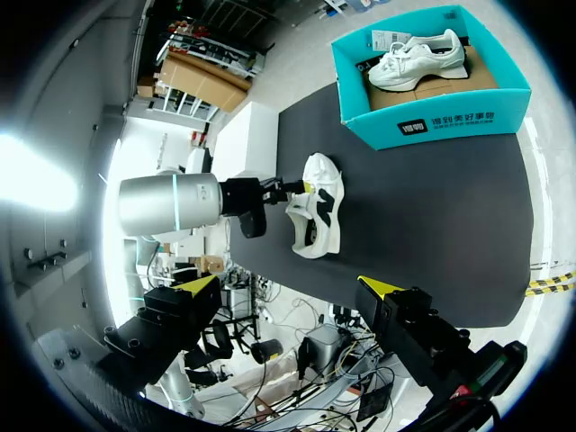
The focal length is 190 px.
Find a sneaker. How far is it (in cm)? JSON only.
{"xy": [312, 211], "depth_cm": 44.7}
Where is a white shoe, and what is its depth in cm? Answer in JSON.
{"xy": [405, 71], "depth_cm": 28.8}
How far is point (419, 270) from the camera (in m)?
0.326
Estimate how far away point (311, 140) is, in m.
0.602
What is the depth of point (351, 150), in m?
0.486
